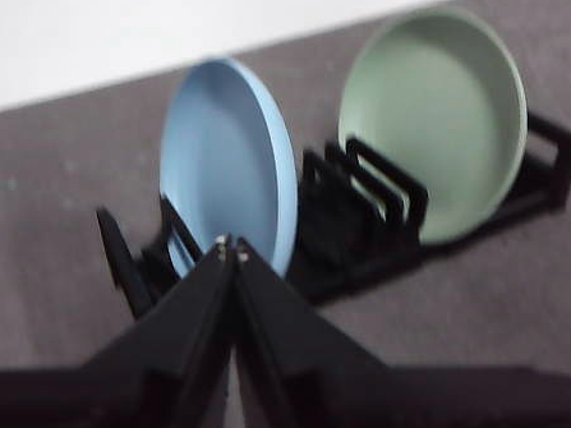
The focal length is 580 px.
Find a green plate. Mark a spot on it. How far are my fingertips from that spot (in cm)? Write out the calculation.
Where the fingertips would meet: pixel (231, 257), depth: about 13.3 cm
Green plate: pixel (433, 97), depth: about 51.5 cm
Forward = object depth - fingertip depth = 51.5 - 13.3 = 38.2 cm
Right of the fingertips: about 17.9 cm
Down from the fingertips: about -6.4 cm
Distance = sqrt(forward^2 + right^2 + down^2) = sqrt(38.2^2 + 17.9^2 + (-6.4)^2) = 42.7 cm
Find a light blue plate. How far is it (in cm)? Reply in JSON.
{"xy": [226, 152], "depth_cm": 45.2}
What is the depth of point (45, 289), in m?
0.50
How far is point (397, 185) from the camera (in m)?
0.47
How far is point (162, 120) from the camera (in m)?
0.72
